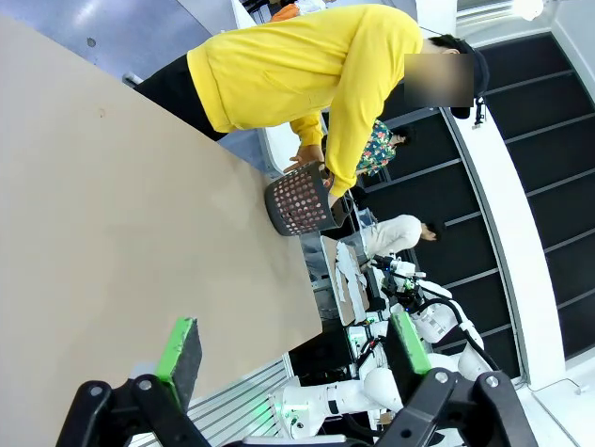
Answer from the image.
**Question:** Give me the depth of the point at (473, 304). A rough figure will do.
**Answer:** Roughly 414cm.

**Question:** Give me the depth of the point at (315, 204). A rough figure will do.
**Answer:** Roughly 103cm.

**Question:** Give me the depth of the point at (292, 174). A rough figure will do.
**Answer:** Roughly 109cm.

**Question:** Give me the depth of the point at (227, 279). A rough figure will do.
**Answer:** Roughly 74cm.

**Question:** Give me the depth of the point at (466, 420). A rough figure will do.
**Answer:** Roughly 9cm.

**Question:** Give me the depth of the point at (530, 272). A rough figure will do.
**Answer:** Roughly 368cm.

